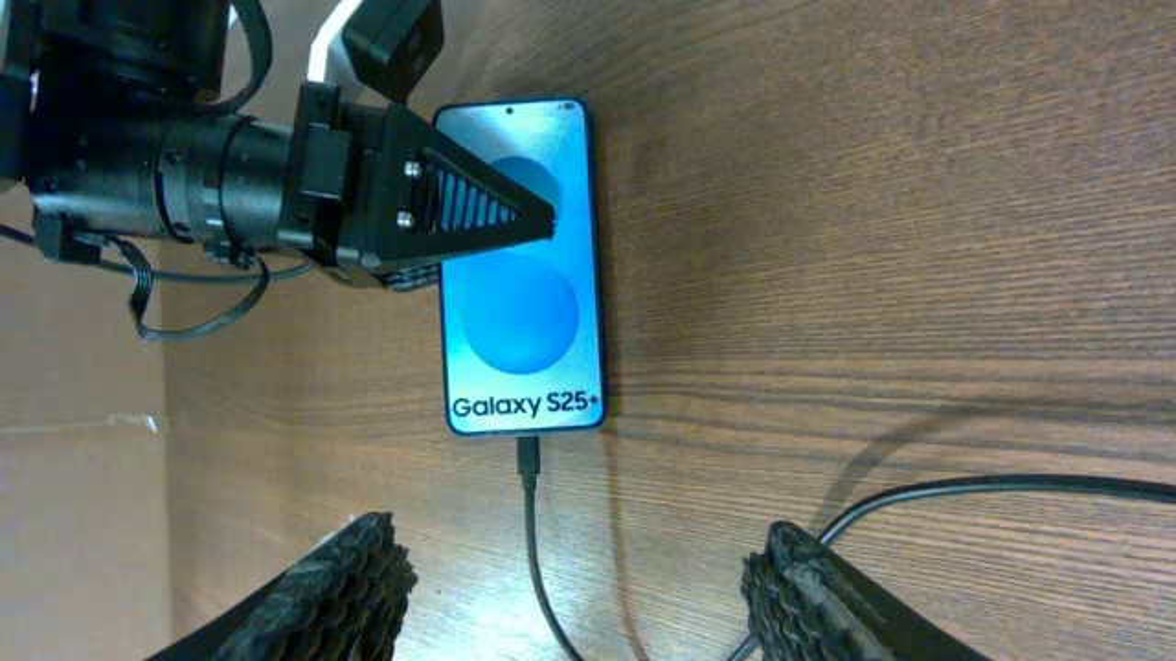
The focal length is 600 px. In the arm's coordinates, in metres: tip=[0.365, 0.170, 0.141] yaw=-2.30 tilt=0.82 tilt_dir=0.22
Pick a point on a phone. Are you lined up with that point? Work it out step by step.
Phone: pixel (520, 292)
Going straight down, the gripper lands at: (868, 434)
Gap right in the picture ≈ -0.147 m
Gap up in the picture ≈ 0.054 m
Picture right, in the arm's axes = (cos(yaw), sin(yaw)) = (cos(-2.30), sin(-2.30)) = (-0.666, -0.746)
Picture up, in the arm's axes = (-sin(yaw), cos(yaw)) = (0.746, -0.666)
Move = gap right × picture right + gap up × picture up = -0.147 × (-0.666, -0.746) + 0.054 × (0.746, -0.666) = (0.138, 0.074) m
New position = tip + move = (0.365, 0.170) + (0.138, 0.074) = (0.503, 0.244) m
Distance to move = √(0.138² + 0.074²) = 0.157 m
Lined up (within 0.02 m)? 0.157 ≥ 0.02, so no
